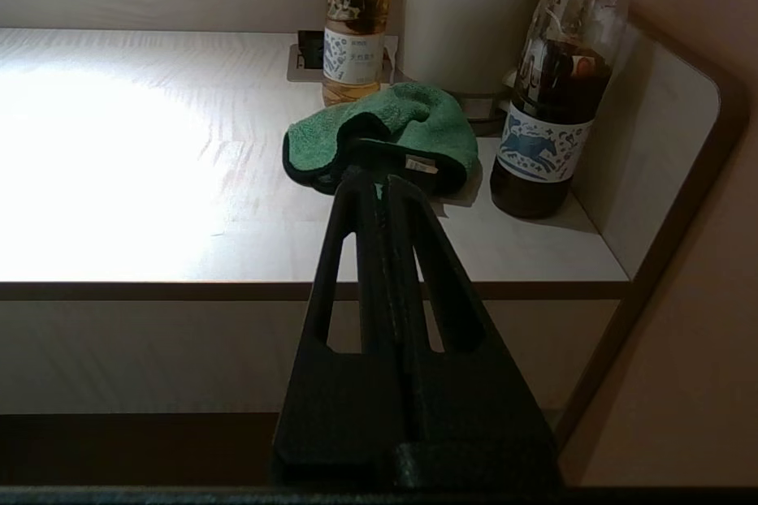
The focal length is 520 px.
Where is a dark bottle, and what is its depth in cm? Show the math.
Location: (561, 77)
Edges: (525, 49), (608, 80)
Apparent size = sqrt((608 - 525)^2 + (80 - 49)^2) = 89 px
Real size ≈ 6.2 cm
Depth = focal length * real size / apparent size = 520 * 6.2 / 89 = 36.2 cm
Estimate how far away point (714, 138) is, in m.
0.316
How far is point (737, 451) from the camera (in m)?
0.330
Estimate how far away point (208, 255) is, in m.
0.393
